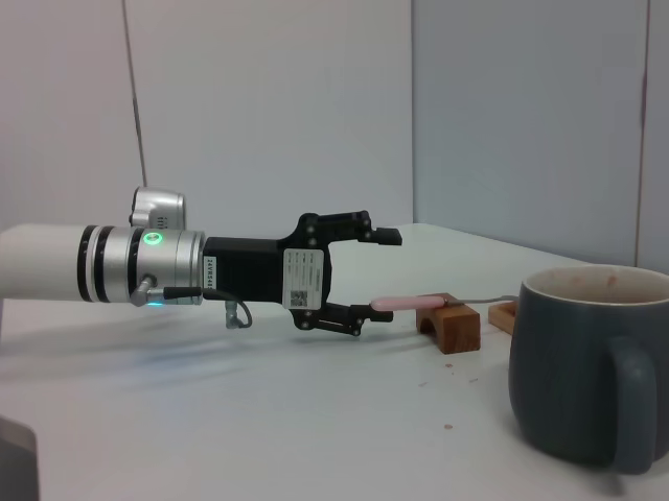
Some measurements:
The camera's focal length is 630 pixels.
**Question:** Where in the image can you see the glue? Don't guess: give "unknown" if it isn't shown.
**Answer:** unknown

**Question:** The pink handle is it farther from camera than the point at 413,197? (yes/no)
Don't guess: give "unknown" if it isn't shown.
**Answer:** No

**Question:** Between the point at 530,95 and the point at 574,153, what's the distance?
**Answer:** Roughly 0.094 meters

